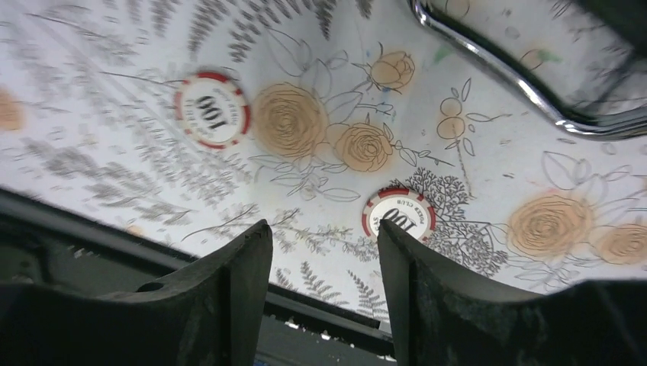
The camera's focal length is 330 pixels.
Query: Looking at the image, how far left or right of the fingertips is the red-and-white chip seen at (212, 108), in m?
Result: About 0.059 meters left, I think.
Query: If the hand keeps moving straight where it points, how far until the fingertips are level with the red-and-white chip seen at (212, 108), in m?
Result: 0.059 meters along the approach axis.
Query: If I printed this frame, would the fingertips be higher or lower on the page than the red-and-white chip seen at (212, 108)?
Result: In the frame, the fingertips appear lower than the red-and-white chip seen at (212, 108).
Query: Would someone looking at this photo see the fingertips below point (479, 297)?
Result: No.
